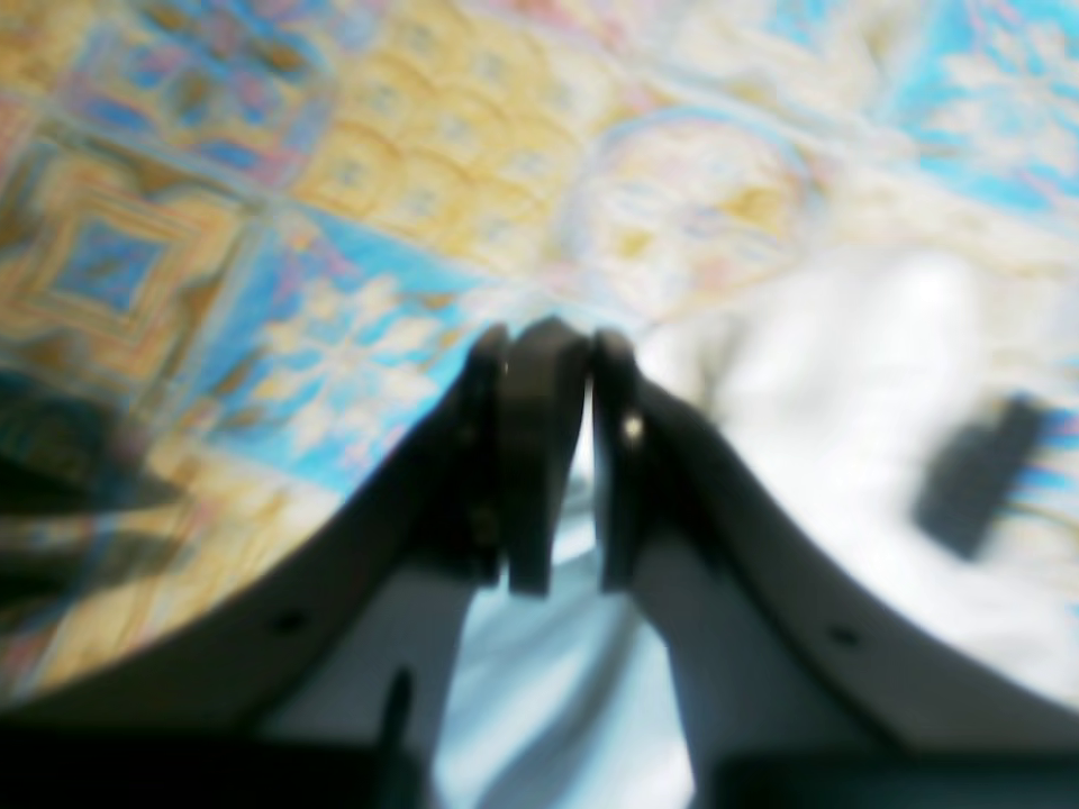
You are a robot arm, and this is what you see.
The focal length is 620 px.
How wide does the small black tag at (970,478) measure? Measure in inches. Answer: 1.1
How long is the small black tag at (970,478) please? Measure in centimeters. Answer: 6.0
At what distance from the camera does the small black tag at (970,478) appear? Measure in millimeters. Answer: 216
